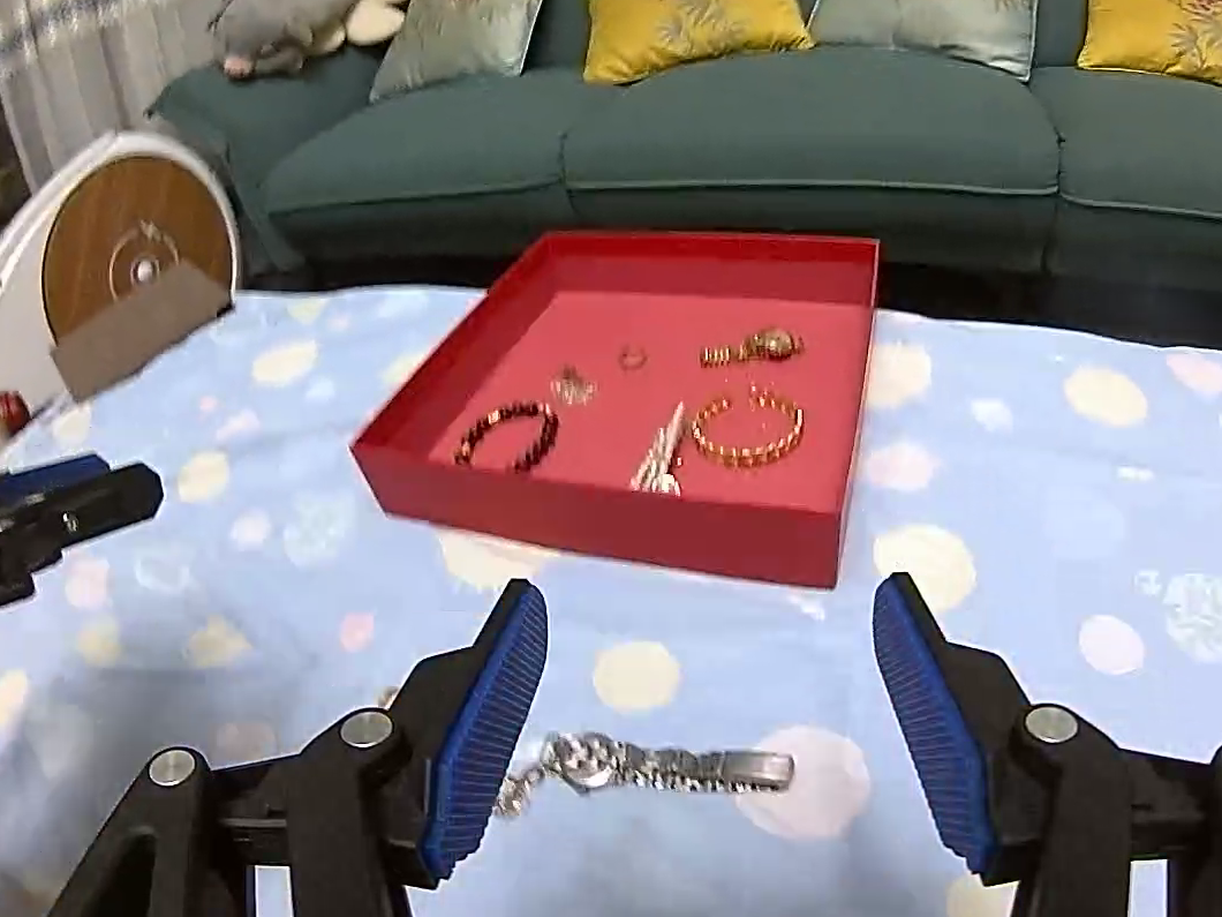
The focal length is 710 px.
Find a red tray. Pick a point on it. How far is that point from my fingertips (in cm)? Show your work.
Where the fingertips would meet: pixel (712, 597), depth ≈ 12.9 cm
Red tray: pixel (587, 295), depth ≈ 51.9 cm
Forward = object depth - fingertip depth = 51.9 - 12.9 = 39.0 cm
Right of the fingertips ≈ -8.9 cm
Down from the fingertips ≈ -11.5 cm
Straight-line distance = √(forward² + right² + down²) = √(39.0² + (-8.9)² + (-11.5)²) = 41.6 cm
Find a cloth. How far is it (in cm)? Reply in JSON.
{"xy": [1201, 550], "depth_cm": 27.1}
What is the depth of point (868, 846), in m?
0.20
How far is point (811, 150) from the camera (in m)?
0.90
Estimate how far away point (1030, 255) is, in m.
0.93
